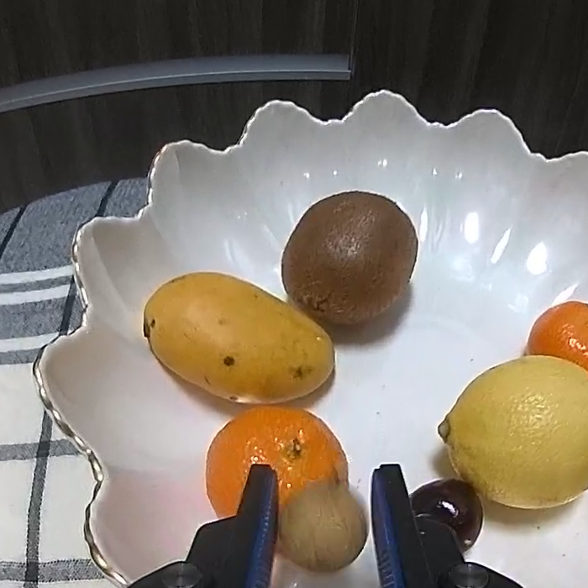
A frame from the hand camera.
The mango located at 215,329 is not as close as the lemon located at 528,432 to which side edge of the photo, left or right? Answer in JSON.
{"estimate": "right"}
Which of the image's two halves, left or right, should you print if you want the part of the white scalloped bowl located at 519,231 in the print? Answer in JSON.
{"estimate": "right"}
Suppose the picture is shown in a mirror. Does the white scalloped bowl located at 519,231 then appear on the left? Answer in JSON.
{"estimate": "yes"}
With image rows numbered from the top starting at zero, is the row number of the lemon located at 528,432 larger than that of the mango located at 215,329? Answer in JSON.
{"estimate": "yes"}
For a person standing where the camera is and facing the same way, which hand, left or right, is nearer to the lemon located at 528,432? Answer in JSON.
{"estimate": "right"}
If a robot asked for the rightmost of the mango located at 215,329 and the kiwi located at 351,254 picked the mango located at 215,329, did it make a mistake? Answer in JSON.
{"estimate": "yes"}
